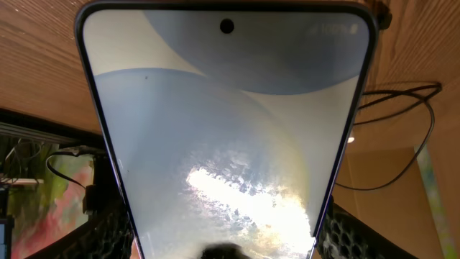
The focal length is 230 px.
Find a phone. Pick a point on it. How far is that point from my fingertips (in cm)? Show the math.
Where the fingertips would meet: pixel (228, 212), depth ≈ 9.5 cm
Phone: pixel (226, 81), depth ≈ 6.1 cm
Forward = object depth - fingertip depth = 6.1 - 9.5 = -3.4 cm
Right of the fingertips ≈ 0.0 cm
Down from the fingertips ≈ -4.6 cm
Total distance = sqrt(forward^2 + right^2 + down^2) = sqrt((-3.4)^2 + 0.0^2 + (-4.6)^2) = 5.7 cm
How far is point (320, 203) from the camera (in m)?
0.083
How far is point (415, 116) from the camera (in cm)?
45.0
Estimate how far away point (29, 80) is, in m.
0.252
